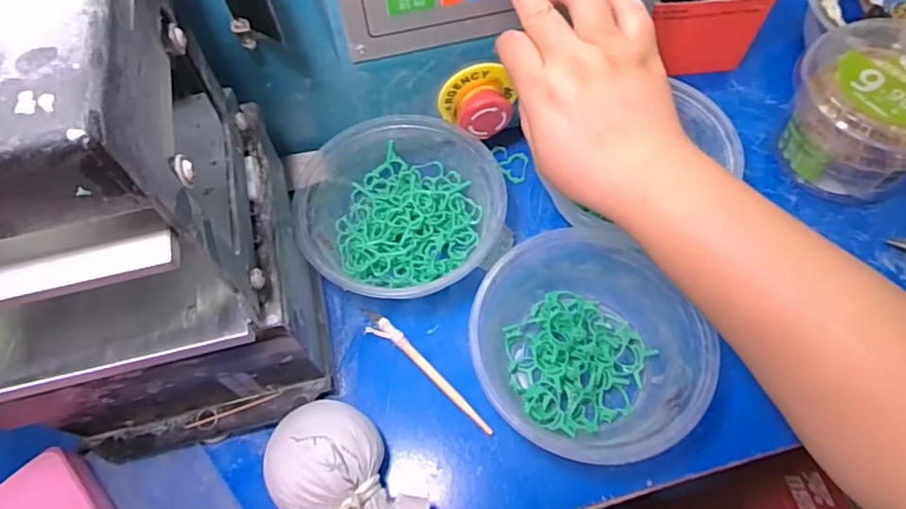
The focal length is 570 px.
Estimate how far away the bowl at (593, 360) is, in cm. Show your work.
Opposite edges: (468, 346), (718, 346)
Real size across the line of sight ~ 15.1 cm
Size in the image = 718 - 468 = 250 px
Distance = focal length * real size / size in the image = 570 * 15.1 / 250 = 34.4 cm
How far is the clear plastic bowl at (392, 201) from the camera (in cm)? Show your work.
Opposite edges: (293, 206), (507, 206)
Real size across the line of sight ~ 14.6 cm
Size in the image = 507 - 293 = 214 px
Distance = focal length * real size / size in the image = 570 * 14.6 / 214 = 38.9 cm
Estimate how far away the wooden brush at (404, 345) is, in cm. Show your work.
Opposite edges: (368, 325), (493, 432)
Real size across the line of sight ~ 10.8 cm
Size in the image = sqrt((493 - 368)**2 + (432 - 325)**2) = 165 px
Distance = focal length * real size / size in the image = 570 * 10.8 / 165 = 37.3 cm
